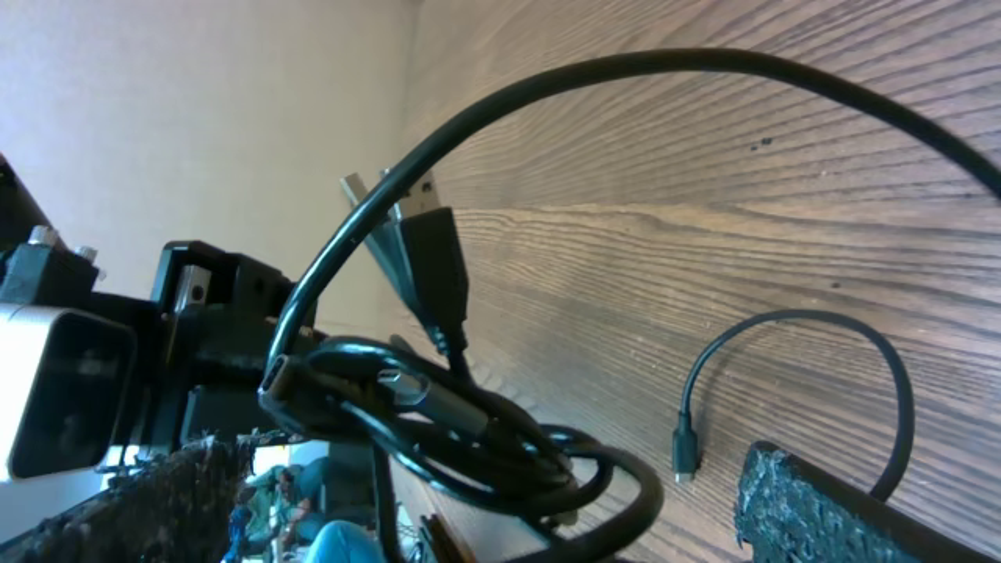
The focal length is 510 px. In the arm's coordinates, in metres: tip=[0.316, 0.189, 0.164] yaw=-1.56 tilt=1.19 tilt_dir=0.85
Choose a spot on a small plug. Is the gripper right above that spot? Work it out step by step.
Small plug: pixel (685, 438)
Where the gripper would land: (945, 438)
Offset right in the picture ≈ -0.112 m
Offset up in the picture ≈ -0.007 m
Picture right, in the arm's axes = (cos(yaw), sin(yaw)) = (cos(-1.56), sin(-1.56)) = (0.011, -1.000)
Picture up, in the arm's axes = (-sin(yaw), cos(yaw)) = (1.000, 0.011)
Move = offset right × picture right + offset up × picture up = -0.112 × (0.011, -1.000) + (-0.007) × (1.000, 0.011) = (-0.008, 0.112) m
Goal = tip + move = (0.316, 0.189) + (-0.008, 0.112) = (0.308, 0.301) m
Distance to move = √((-0.008)² + 0.112²) = 0.112 m
Lined up (within 0.02 m)? 0.112 ≥ 0.02, so no
